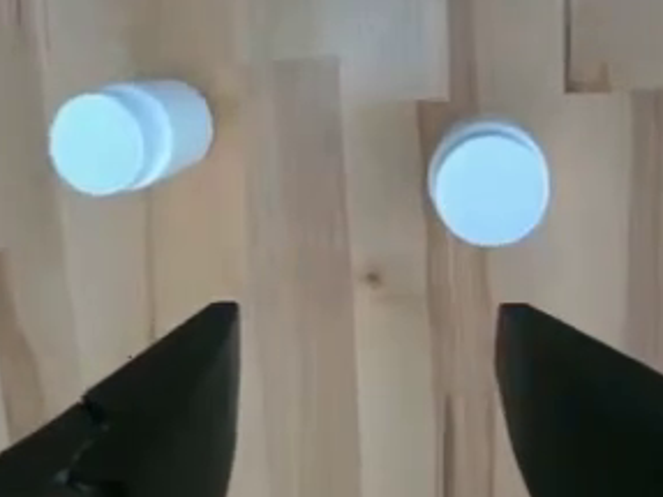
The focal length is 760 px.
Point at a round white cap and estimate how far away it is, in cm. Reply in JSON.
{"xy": [488, 174], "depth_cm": 23.4}
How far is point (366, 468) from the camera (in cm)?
34.3
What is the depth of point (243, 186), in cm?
32.8
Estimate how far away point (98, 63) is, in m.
0.33
